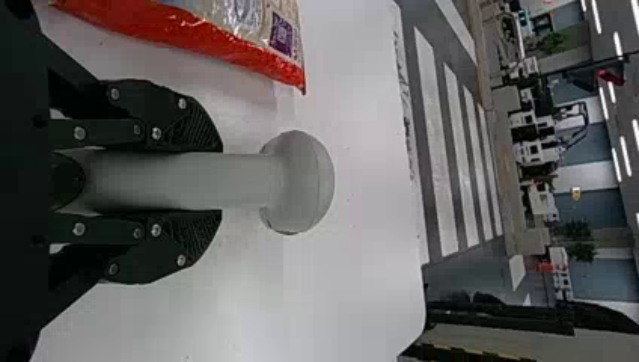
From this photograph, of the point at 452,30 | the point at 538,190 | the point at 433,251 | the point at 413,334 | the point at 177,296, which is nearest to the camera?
the point at 177,296

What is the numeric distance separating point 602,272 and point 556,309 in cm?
1312.9

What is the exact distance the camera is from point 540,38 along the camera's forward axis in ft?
40.415

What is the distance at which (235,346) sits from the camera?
0.794 ft

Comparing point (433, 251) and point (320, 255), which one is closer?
point (320, 255)

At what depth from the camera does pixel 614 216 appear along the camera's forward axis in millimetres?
11575

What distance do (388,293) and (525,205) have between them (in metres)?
9.073

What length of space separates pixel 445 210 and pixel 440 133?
2.694ft

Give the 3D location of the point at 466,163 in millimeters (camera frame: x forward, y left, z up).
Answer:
(4184, -1816, 204)

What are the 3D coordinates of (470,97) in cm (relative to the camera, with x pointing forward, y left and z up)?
(507.6, -227.7, 128.2)

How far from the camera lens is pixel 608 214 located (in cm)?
1167.0

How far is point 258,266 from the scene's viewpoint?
269 millimetres

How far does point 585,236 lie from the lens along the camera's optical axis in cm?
1203.3

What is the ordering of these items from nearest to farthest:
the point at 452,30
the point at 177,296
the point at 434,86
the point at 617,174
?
1. the point at 177,296
2. the point at 434,86
3. the point at 452,30
4. the point at 617,174

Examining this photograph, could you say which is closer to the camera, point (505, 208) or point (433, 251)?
point (433, 251)

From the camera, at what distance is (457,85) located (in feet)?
14.473

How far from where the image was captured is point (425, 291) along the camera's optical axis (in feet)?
8.208

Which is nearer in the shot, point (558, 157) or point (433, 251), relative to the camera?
point (433, 251)

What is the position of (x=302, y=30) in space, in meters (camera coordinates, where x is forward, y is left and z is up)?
(0.369, 0.025, 0.168)

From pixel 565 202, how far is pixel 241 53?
1531.7cm

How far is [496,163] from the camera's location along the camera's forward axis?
597.6 centimetres

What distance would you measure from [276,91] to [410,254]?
0.333m

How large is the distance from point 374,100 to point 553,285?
1430.9cm
